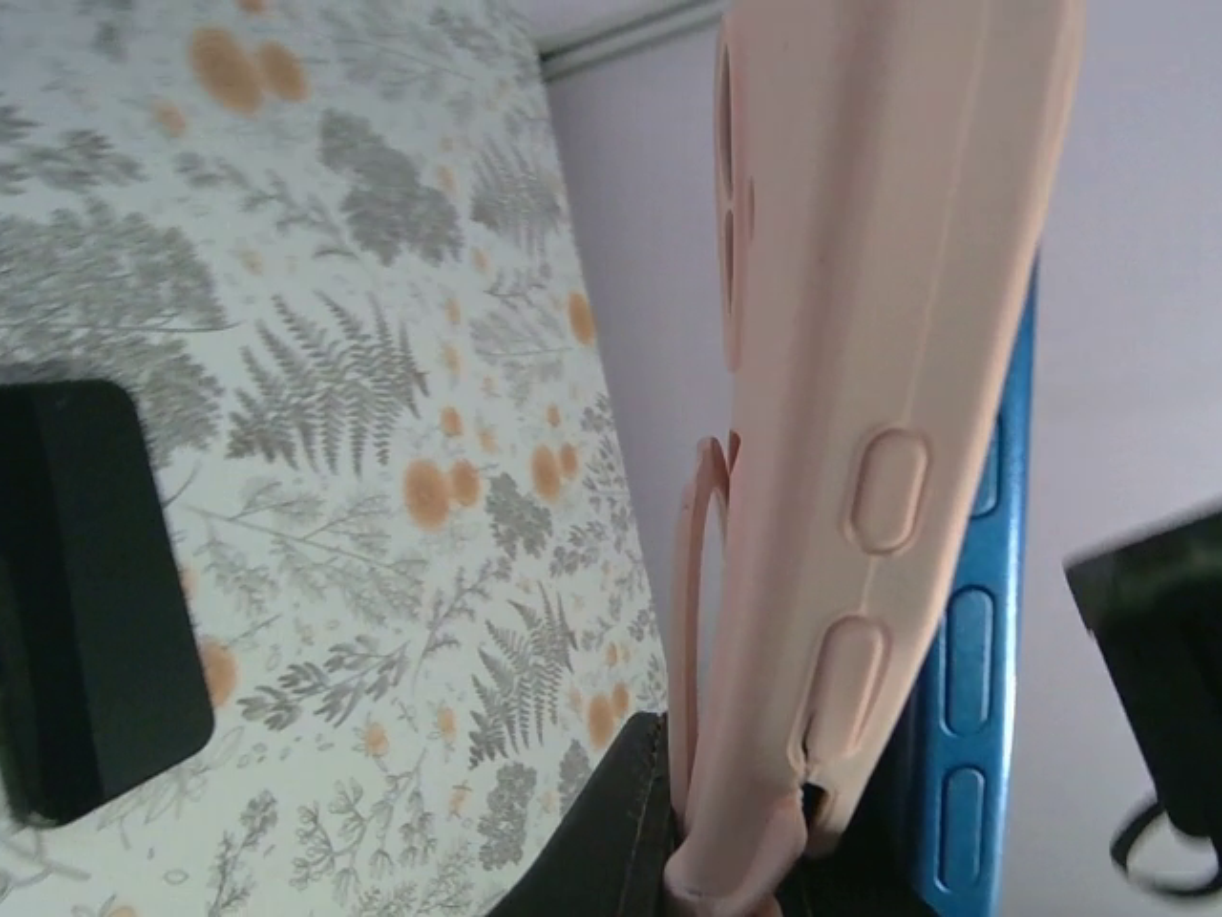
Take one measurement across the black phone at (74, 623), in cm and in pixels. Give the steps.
Physical size ≈ 14.5 cm
Opposite edges: (14, 387), (118, 794)
Size in pixels = √((118 − 14)² + (794 − 387)²) = 420 px
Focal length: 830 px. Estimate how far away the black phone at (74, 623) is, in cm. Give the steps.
Distance = focal length × physical size / size in pixels = 830 × 14.5 / 420 = 28.7 cm
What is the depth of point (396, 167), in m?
0.516
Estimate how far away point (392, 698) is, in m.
0.434
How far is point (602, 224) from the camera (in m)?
0.804
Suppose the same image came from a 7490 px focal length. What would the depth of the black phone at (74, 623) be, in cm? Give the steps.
Distance = focal length × physical size / size in pixels = 7490 × 14.5 / 420 = 258.6 cm
